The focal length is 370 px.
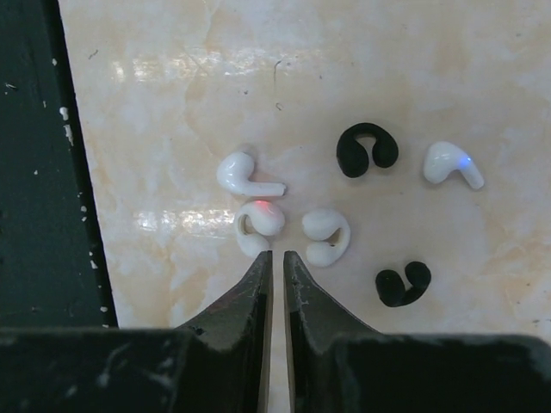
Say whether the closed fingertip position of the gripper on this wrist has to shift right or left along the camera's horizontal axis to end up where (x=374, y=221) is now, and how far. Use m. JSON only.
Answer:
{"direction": "right", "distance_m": 0.046}

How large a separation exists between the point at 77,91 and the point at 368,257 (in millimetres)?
157

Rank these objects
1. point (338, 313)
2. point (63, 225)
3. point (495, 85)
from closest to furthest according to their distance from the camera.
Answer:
point (338, 313) → point (495, 85) → point (63, 225)

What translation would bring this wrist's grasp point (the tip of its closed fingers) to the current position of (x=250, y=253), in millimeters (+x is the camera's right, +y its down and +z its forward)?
(-13, 1, 33)

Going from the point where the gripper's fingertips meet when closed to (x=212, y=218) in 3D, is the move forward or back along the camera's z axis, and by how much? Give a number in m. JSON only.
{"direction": "forward", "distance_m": 0.035}

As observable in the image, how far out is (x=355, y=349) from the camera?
3.3cm

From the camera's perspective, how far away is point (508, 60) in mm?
156

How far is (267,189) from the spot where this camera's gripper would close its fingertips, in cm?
3.7

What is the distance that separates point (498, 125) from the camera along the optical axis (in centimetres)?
16.3

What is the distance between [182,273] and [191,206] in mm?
36

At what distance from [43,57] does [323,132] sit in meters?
0.13

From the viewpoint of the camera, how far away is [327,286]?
18.9cm

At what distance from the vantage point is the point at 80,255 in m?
0.19

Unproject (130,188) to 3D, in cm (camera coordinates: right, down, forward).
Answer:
(-7.0, -0.9, 18.3)

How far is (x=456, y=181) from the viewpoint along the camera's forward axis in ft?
0.56

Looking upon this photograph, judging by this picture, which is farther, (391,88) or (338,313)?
(391,88)

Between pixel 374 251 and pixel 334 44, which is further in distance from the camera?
pixel 374 251

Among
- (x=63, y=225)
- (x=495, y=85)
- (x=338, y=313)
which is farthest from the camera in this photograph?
(x=63, y=225)

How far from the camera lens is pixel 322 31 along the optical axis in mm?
159

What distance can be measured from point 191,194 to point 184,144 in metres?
0.02

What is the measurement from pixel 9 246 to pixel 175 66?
125 millimetres

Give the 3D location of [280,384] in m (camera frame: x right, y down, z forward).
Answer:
(0.003, 0.099, 0.205)

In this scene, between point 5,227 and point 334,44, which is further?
point 5,227

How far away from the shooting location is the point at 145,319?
0.660 feet

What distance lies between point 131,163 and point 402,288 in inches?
5.62

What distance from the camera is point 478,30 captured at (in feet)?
0.51

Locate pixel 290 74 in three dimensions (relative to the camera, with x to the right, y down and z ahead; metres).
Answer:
(0.007, -0.058, 0.164)
